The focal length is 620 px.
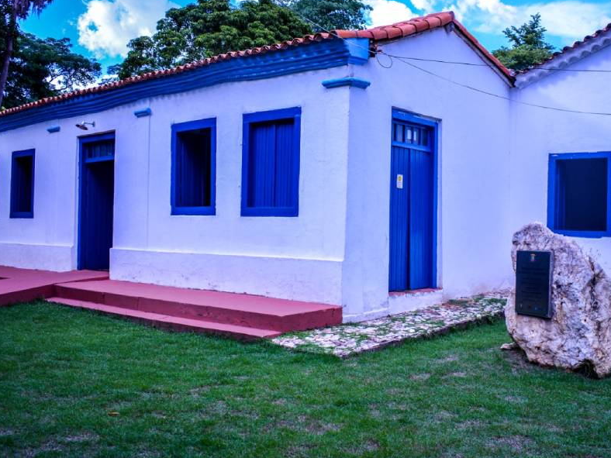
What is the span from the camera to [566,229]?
10400 millimetres

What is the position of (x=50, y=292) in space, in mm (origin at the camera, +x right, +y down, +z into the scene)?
(-3916, 966, 9908)

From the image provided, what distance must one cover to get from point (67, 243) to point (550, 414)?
998cm

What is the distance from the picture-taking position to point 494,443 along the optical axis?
152 inches

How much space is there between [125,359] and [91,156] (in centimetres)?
672

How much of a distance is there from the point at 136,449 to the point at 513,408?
262 centimetres

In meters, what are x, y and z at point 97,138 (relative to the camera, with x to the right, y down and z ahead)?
(-3.77, -1.66, 11.49)

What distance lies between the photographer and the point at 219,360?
5.95m

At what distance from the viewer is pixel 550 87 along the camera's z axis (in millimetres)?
9985

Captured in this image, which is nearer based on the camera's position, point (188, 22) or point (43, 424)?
point (43, 424)

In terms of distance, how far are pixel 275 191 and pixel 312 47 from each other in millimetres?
1983

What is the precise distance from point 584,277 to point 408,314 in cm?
306

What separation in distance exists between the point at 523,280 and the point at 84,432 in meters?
3.87

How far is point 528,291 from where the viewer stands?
5.63m

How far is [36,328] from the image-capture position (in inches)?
301

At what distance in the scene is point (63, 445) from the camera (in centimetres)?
386

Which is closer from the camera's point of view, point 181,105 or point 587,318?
point 587,318

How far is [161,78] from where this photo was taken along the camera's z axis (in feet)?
32.3

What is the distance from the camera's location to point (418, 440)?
3903 millimetres

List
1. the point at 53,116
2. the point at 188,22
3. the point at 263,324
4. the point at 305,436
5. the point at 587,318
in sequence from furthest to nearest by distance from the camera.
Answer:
the point at 188,22, the point at 53,116, the point at 263,324, the point at 587,318, the point at 305,436

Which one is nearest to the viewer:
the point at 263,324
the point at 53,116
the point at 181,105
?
the point at 263,324

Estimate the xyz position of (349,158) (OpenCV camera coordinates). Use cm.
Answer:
(53, -85, 734)

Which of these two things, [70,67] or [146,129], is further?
[70,67]
